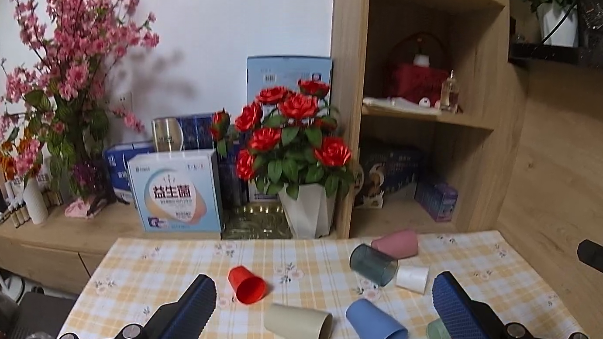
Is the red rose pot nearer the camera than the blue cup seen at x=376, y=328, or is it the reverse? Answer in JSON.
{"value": "blue cup"}

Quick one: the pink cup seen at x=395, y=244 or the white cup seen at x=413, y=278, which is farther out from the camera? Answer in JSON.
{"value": "pink cup"}

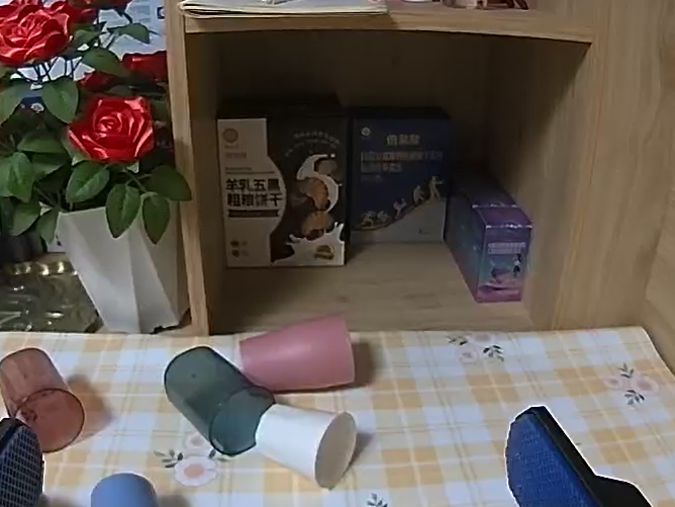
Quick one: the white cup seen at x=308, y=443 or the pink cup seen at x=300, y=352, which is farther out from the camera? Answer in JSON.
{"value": "pink cup"}

